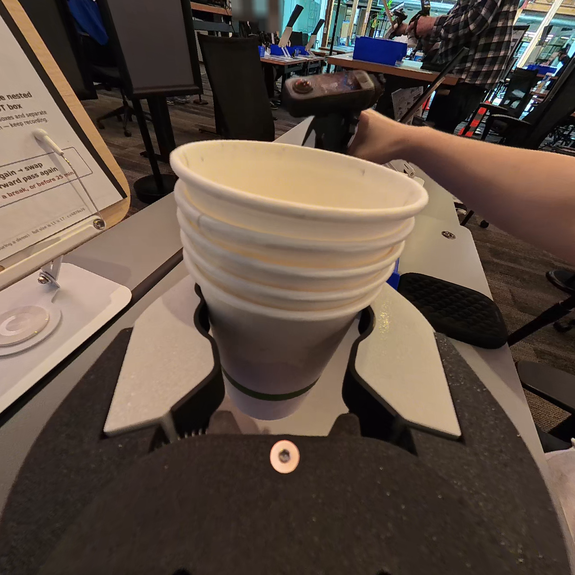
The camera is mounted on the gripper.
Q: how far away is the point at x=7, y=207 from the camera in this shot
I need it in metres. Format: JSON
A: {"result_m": 0.216}
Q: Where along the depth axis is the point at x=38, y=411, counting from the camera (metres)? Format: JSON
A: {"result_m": 0.261}
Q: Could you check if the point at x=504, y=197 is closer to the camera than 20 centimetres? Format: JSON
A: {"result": false}
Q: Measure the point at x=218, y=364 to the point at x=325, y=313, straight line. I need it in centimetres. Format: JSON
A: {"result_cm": 3.7}
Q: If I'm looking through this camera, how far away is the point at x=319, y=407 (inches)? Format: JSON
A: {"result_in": 11.8}
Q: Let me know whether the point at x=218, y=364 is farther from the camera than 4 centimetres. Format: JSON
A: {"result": true}
